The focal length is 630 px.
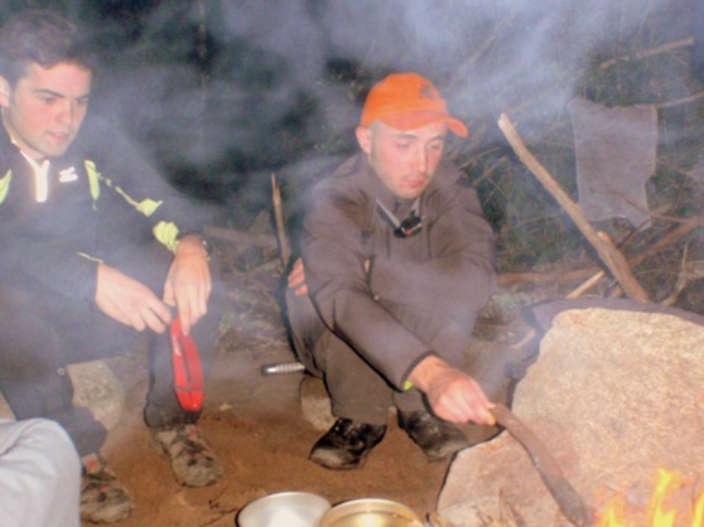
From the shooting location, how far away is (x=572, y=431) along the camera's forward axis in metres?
2.56

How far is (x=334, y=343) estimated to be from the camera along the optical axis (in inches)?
140

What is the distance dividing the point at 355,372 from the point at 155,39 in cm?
527

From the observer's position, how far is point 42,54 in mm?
3109

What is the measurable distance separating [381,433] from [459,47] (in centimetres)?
418

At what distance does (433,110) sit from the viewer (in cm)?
343

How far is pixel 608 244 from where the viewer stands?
3.82m

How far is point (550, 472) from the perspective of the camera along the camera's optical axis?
91.2 inches

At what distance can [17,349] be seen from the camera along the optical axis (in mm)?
3076

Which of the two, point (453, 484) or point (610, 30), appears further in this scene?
point (610, 30)

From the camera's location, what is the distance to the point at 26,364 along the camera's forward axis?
10.1ft

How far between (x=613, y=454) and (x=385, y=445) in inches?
62.0

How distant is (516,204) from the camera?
6538 mm

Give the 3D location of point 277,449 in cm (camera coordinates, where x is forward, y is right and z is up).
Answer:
(375, -45, -112)

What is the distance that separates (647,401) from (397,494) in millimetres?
1444

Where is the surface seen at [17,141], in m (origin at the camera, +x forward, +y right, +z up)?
(3.34, -1.80, 0.66)

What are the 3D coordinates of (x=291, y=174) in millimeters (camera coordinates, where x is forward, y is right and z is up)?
(7090, -681, 988)

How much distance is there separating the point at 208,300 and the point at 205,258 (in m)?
0.24

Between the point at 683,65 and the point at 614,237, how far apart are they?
1.56 metres

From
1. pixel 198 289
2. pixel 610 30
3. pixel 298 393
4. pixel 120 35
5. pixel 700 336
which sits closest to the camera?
pixel 700 336

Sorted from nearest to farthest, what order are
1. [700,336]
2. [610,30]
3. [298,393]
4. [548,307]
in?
[700,336] → [548,307] → [298,393] → [610,30]

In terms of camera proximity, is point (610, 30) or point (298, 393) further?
point (610, 30)

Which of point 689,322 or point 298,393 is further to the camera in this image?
point 298,393
